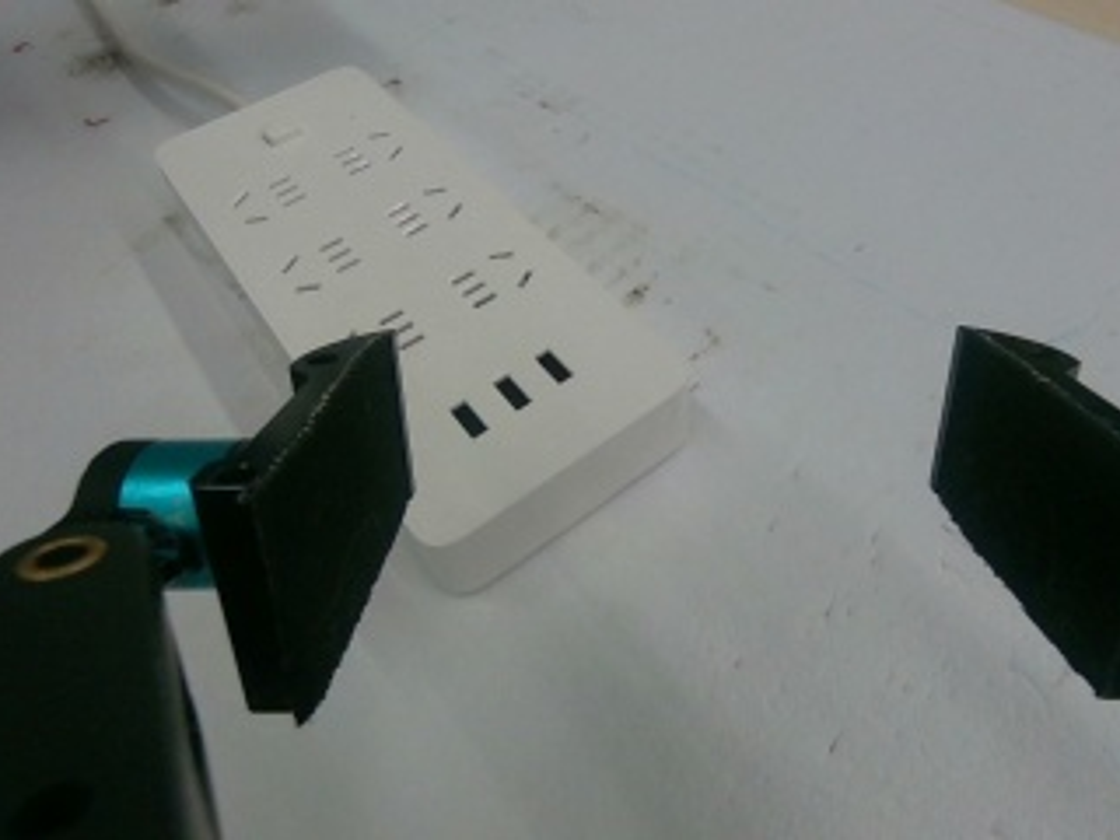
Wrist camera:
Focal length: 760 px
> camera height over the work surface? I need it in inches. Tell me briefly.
The camera is 7.6 in above the work surface.
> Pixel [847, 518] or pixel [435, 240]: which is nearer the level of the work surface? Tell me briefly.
Of pixel [847, 518] and pixel [435, 240], pixel [847, 518] is lower.
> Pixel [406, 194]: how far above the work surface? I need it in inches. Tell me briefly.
Relative to the work surface, the height of pixel [406, 194] is 1.2 in.
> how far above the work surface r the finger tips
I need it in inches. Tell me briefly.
The tool tip's height over the work surface is 3.9 in.
